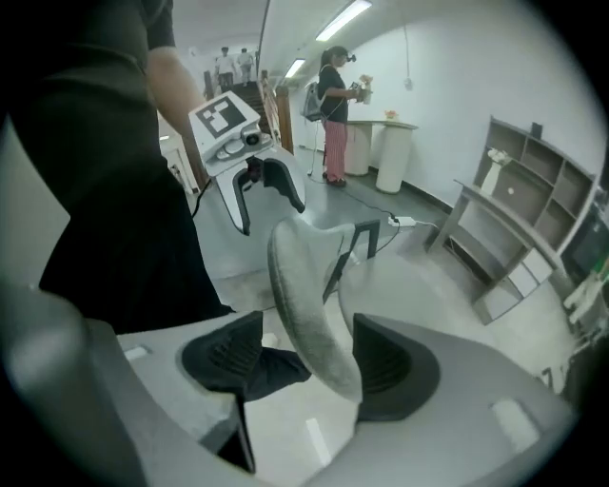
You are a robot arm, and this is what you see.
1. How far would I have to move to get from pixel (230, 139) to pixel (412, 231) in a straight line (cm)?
131.0
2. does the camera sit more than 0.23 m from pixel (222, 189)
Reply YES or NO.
NO.
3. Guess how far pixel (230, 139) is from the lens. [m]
0.154
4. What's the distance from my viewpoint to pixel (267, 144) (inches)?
7.3
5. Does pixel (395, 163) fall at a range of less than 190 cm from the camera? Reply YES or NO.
YES.
